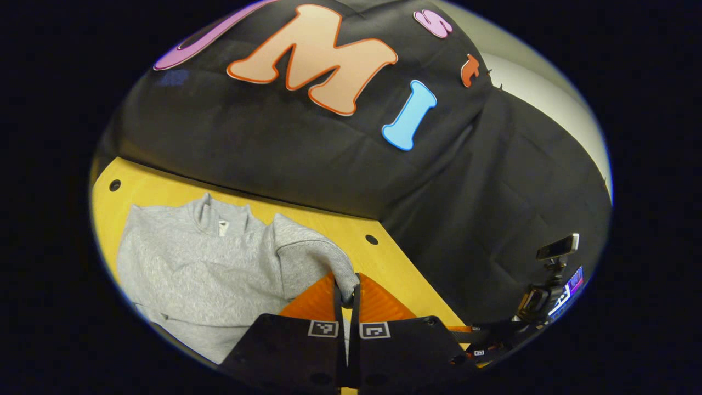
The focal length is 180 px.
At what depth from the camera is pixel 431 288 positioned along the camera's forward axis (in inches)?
18.97

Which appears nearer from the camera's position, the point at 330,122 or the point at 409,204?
the point at 330,122

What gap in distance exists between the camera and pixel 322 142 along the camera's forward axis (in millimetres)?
396

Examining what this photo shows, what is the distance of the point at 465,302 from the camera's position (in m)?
0.464

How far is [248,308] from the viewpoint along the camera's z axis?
6.44 inches

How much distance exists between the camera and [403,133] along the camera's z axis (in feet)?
1.469

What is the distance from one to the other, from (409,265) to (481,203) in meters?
0.365

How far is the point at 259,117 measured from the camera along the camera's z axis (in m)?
0.295

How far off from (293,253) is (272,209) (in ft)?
1.078

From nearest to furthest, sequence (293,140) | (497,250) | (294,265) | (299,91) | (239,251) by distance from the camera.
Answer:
(294,265) → (239,251) → (299,91) → (293,140) → (497,250)

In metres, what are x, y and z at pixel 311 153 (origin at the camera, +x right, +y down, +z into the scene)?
(-0.097, -0.133, 0.409)

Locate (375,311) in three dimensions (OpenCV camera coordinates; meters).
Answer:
(0.014, 0.070, 0.081)

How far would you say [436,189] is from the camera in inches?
22.35

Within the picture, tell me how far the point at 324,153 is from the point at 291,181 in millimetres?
122

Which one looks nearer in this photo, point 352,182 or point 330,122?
point 330,122

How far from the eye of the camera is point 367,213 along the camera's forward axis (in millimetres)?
601

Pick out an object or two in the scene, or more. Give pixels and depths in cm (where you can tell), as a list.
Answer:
- yellow table [400,280]: 45.1 cm
- grey garment [197,268]

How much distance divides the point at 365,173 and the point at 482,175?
0.417m
